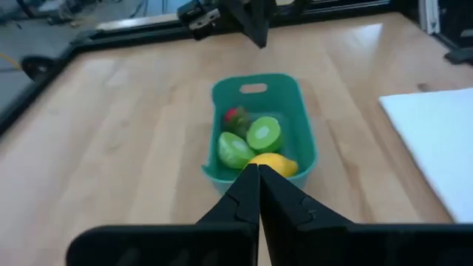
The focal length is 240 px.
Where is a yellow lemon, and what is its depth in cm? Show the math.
Position in the image: (283, 165)
Edge pixels: (257, 156), (296, 171)
Apparent span = √((296 - 257)² + (171 - 156)²) = 42 px
Physical span ≈ 3.9 cm
Distance from the camera = focal length · physical span / apparent span = 240 · 3.9 / 42 = 22.3 cm
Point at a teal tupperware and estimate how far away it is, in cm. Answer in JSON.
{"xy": [276, 103], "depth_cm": 30.7}
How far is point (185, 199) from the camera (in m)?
0.26
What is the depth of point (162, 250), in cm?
3.6
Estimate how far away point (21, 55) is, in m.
2.63
